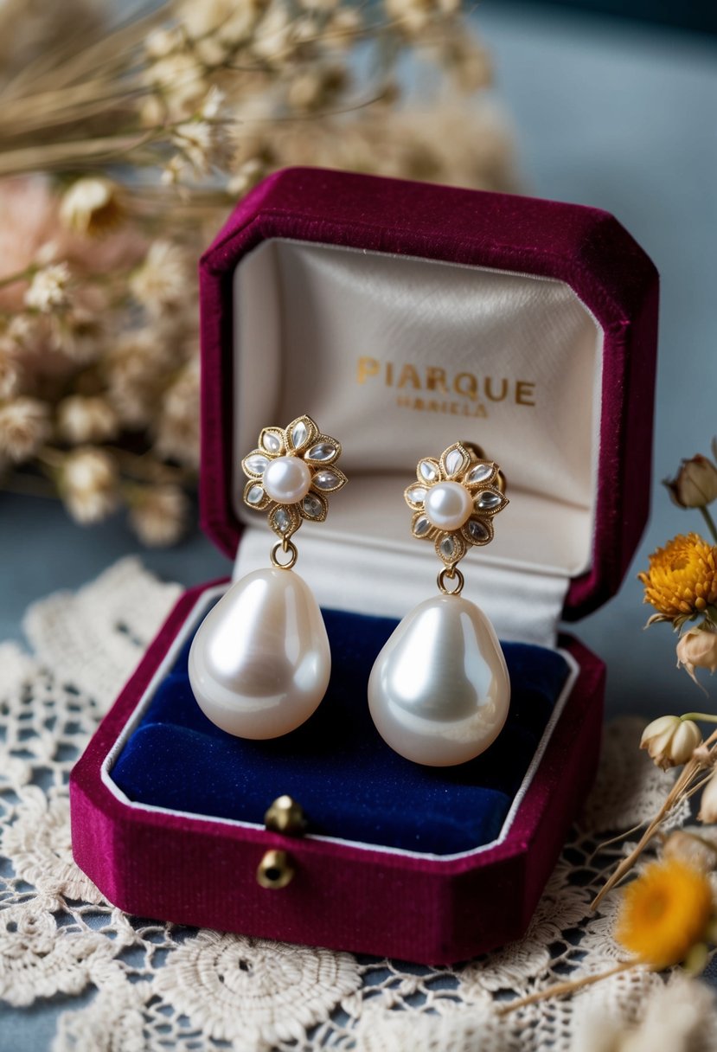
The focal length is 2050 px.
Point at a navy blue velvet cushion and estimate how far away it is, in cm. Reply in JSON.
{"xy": [340, 755], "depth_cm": 25.6}
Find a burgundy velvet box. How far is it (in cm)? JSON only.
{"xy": [393, 397], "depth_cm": 28.6}
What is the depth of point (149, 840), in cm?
24.6
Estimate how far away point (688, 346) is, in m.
0.363
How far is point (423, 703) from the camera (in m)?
0.245
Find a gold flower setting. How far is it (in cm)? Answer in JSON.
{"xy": [292, 475], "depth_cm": 24.9}
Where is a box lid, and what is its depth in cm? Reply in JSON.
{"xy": [477, 304], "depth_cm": 27.1}
